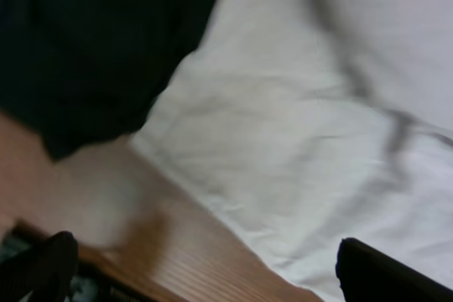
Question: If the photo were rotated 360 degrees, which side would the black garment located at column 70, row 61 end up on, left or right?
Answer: left

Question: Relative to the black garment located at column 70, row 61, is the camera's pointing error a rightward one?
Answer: yes

